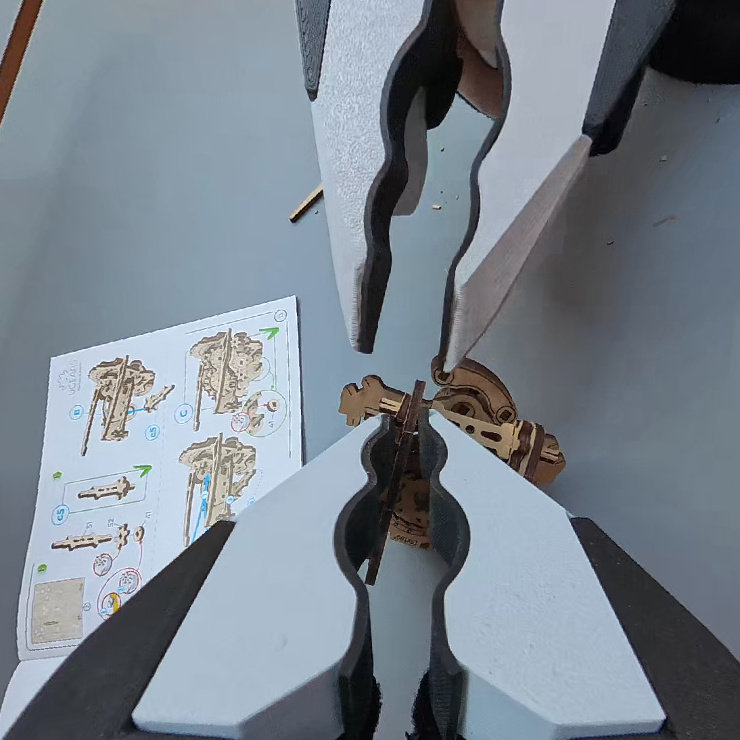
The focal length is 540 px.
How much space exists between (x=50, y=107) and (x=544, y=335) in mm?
356

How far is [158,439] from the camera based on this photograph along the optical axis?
10.36 inches

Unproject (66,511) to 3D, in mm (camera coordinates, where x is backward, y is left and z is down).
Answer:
(-262, 143, 71)

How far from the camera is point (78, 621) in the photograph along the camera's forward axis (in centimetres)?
23.2

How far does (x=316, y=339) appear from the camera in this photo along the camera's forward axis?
0.26m

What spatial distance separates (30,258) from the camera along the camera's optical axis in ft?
1.14

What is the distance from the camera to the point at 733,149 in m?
0.23

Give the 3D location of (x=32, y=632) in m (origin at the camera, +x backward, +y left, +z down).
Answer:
(-0.237, 0.150, 0.120)

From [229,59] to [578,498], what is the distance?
1.050 ft

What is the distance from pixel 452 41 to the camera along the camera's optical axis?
0.18 meters

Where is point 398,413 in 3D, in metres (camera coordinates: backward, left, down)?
(-0.153, -0.009, 0.014)

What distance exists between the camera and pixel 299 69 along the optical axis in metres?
0.34

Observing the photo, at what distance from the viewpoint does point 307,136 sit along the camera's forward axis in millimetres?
316

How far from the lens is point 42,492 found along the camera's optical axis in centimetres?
27.2
